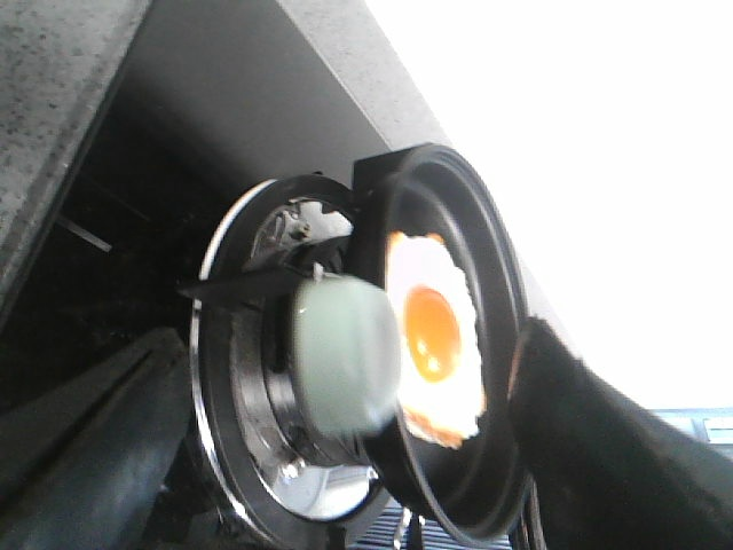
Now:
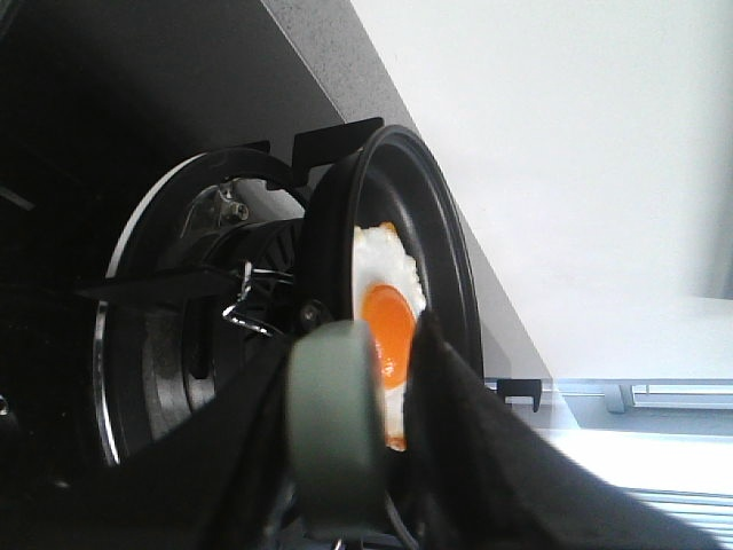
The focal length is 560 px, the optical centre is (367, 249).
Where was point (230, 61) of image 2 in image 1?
[291, 101]
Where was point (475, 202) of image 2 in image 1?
[522, 225]
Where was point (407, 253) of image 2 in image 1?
[455, 264]
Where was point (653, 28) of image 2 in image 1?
[684, 47]
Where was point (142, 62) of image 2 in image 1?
[221, 105]
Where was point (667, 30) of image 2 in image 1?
[698, 48]
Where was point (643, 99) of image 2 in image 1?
[681, 115]
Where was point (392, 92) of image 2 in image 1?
[435, 124]
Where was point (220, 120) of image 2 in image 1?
[284, 153]
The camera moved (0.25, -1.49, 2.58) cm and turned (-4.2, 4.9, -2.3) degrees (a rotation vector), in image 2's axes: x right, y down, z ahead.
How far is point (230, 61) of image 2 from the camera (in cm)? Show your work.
Match in image 1: (291, 101)
Lens distortion: small
Corrected for the turn = (291, 101) rotated by (4.2, -4.9, 2.3) degrees = (246, 49)
Shift in x = 246 − 230 = 16 px
Pixels from centre = 246 − 367 = -121 px
Depth = (focal length × move right − pixels from centre × move ahead) ÷ shift = (560 × 0.25 − (-121) × 2.58) ÷ 16 = (140 − (-312.18)) ÷ 16 = 452.18 ÷ 16 = 28.3 cm
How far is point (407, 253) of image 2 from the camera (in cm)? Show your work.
Match in image 1: (455, 264)
Lens distortion: small
Corrected for the turn = (455, 264) rotated by (4.2, -4.9, 2.3) degrees = (407, 226)
Shift in y = 226 − 253 = -27 px
Pixels from centre = 226 − 249 = -23 px
Depth = (focal length × move down − pixels from centre × move ahead) ÷ shift = (560 × (-1.49) − (-23) × 2.58) ÷ (-27) = (-834.4 − (-59.34)) ÷ (-27) = -775.06 ÷ (-27) = 28.7 cm
